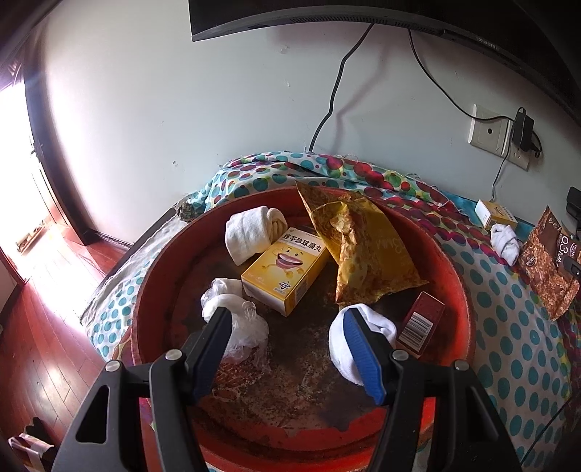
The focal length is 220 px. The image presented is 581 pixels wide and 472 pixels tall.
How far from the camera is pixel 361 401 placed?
0.14 meters

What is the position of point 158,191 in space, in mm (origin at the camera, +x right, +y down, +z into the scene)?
(-458, -213, 686)

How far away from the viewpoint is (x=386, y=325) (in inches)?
5.44

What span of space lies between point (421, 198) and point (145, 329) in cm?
43.3

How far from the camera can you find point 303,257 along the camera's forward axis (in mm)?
216

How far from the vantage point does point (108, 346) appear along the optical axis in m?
0.31

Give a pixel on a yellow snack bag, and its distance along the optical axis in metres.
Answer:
(370, 254), 0.199 metres

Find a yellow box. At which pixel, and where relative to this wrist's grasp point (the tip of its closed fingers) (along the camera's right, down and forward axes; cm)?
(286, 268), offset (0.0, -1.9, 7.6)

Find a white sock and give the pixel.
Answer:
[377, 327]

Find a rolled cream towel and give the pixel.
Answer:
(250, 232)

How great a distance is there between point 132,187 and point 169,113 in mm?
425

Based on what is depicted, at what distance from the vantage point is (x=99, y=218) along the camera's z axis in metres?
1.10

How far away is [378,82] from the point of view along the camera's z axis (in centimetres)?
28.8

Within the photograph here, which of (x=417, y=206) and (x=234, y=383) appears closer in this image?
(x=234, y=383)

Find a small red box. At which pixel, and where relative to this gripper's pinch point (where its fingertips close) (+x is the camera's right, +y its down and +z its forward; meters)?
(421,322), offset (0.112, 0.025, 0.024)

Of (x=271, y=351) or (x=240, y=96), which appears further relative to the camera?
(x=240, y=96)

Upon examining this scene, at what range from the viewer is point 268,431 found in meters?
0.13

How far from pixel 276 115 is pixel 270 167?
136mm

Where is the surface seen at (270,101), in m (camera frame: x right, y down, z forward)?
(-0.033, -0.304, 0.381)

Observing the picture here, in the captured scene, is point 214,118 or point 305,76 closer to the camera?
point 305,76

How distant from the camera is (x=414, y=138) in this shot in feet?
1.09

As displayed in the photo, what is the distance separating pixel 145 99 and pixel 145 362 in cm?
68.0

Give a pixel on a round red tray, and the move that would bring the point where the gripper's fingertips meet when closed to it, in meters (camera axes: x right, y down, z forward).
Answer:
(461,289), offset (0.169, 0.003, 0.034)
